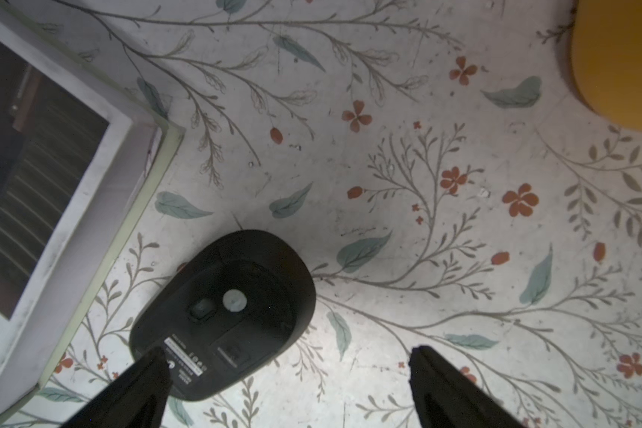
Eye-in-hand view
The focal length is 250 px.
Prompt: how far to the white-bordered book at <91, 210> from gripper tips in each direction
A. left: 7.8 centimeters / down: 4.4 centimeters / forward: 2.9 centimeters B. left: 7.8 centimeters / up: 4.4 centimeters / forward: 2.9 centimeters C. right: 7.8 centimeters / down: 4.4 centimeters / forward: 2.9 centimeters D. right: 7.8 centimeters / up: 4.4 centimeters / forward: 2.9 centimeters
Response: B

